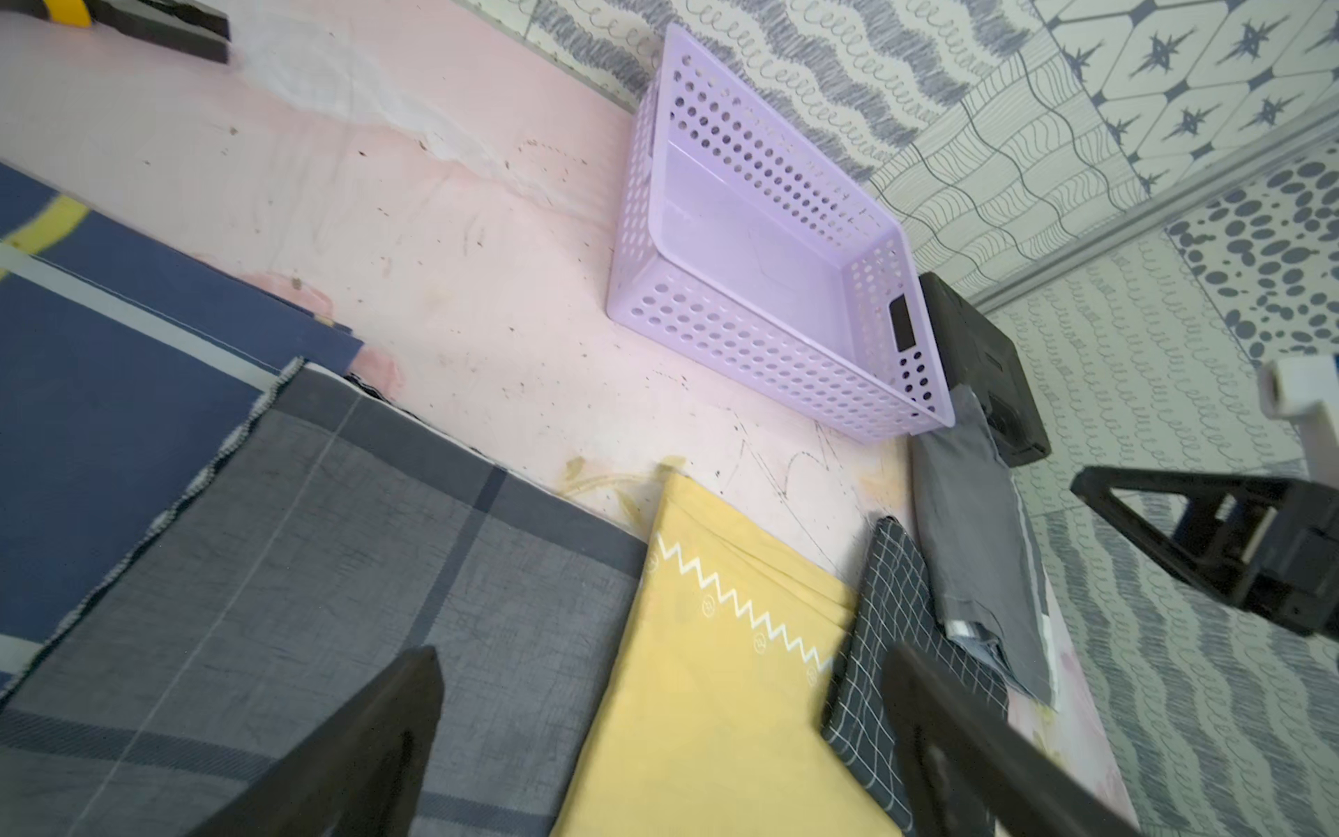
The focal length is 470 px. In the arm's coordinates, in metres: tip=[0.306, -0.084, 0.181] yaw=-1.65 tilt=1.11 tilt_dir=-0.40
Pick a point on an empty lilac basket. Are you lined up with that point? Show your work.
Empty lilac basket: pixel (760, 349)
Spot straight below the gripper: (469, 695)
Error right in the image ~ 0.155 m
Error up in the image ~ 0.213 m
Image right, in the arm's axes = (cos(yaw), sin(yaw)) = (cos(-1.65), sin(-1.65)) = (-0.079, -0.997)
Image up, in the arm's axes = (-sin(yaw), cos(yaw)) = (0.997, -0.079)
Move = error right * image right + error up * image up = 0.155 * (-0.079, -0.997) + 0.213 * (0.997, -0.079) = (0.200, -0.171) m
New position = tip + move = (0.306, -0.084) + (0.200, -0.171) = (0.506, -0.255) m
Distance to move = sqrt(0.200**2 + (-0.171)**2) = 0.263 m
Lined up (within 0.02 m)? 0.263 >= 0.02, so no
